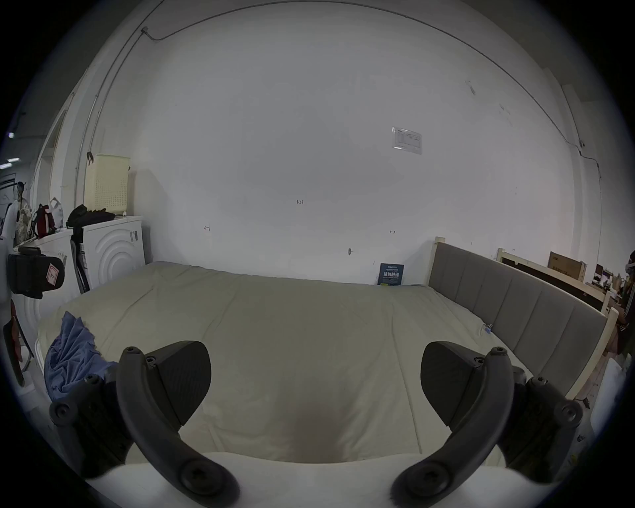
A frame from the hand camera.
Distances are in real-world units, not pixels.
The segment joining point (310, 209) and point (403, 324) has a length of 32.3in.
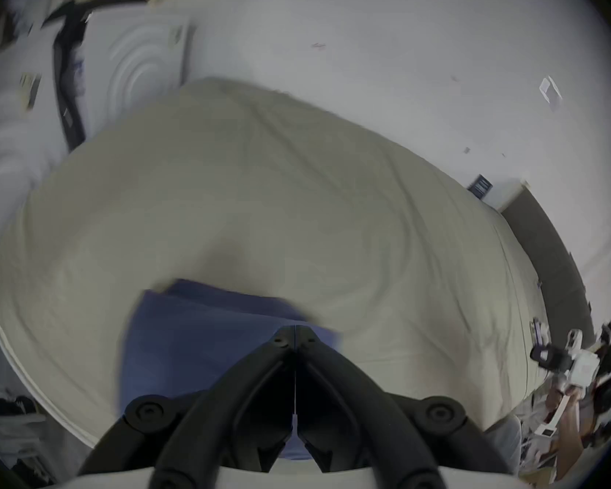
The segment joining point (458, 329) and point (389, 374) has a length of 7.8in.
